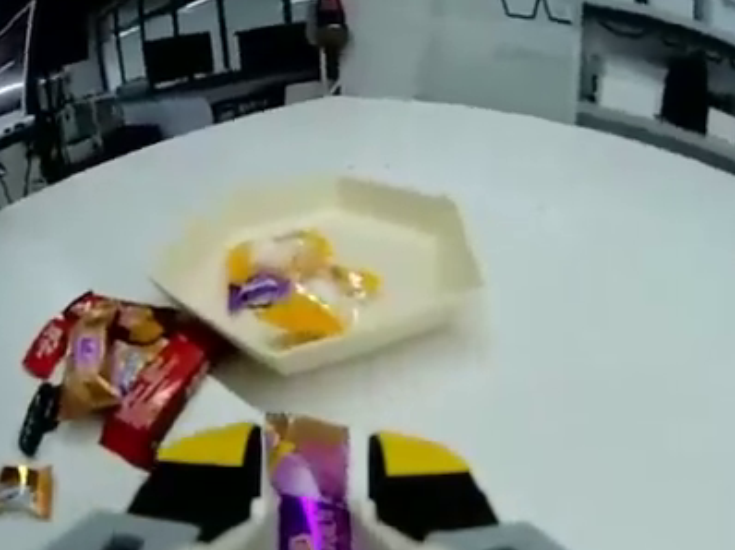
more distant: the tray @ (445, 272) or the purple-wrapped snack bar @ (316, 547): tray
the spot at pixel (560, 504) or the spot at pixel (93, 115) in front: spot at pixel (560, 504)
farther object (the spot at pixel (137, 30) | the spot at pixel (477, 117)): spot at pixel (137, 30)
